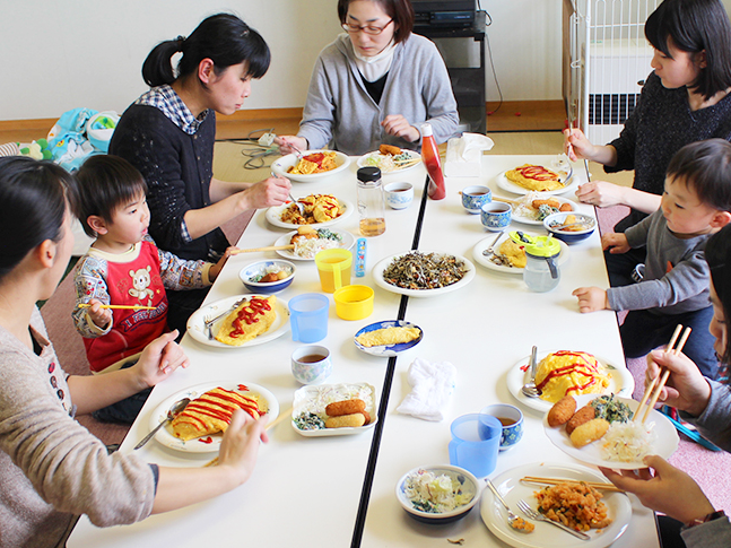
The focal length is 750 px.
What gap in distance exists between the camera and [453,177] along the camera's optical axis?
8.28ft

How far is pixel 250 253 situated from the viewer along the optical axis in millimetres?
2097

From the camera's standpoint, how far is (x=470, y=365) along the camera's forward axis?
152 cm

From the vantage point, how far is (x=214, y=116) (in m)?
2.52

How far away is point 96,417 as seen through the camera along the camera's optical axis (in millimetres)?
2311

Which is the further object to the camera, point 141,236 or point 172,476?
point 141,236

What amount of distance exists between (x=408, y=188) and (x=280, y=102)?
3.23 metres

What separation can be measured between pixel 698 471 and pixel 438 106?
66.6 inches

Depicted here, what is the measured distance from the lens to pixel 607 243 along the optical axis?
2225mm

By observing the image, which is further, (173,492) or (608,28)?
(608,28)

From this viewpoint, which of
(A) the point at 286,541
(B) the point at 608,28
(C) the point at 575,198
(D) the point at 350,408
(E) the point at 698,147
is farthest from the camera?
(B) the point at 608,28

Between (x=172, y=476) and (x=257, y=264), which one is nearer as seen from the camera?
(x=172, y=476)

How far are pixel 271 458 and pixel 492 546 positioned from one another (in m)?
0.42

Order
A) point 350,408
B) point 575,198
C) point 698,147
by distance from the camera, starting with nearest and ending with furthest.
point 350,408, point 698,147, point 575,198

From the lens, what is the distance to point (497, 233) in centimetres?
208

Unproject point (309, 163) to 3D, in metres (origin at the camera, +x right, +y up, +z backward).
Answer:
(-0.20, 0.39, -2.63)

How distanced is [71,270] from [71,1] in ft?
7.80

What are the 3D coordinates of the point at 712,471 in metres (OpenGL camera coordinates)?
(0.97, -0.55, -2.05)

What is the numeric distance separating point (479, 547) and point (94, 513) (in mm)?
572

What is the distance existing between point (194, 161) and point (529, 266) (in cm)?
118

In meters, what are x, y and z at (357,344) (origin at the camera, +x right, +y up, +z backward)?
(-0.02, -0.15, -1.57)

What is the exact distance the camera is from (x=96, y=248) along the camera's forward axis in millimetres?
2042

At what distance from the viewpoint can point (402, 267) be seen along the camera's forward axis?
1854mm
